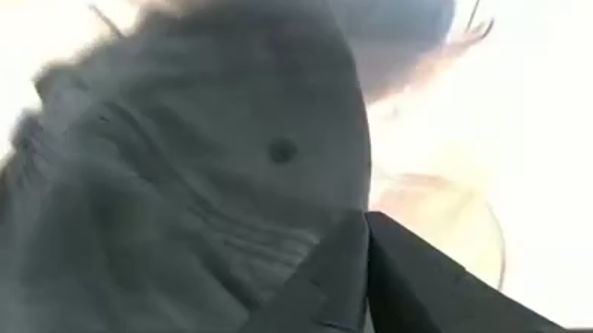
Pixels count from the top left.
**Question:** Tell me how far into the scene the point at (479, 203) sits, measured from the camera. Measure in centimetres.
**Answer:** 31.8

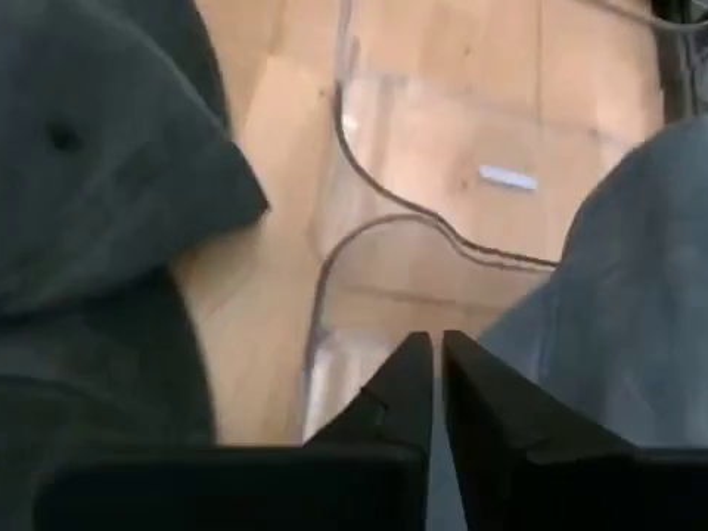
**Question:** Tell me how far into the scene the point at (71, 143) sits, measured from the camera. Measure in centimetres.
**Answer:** 17.6

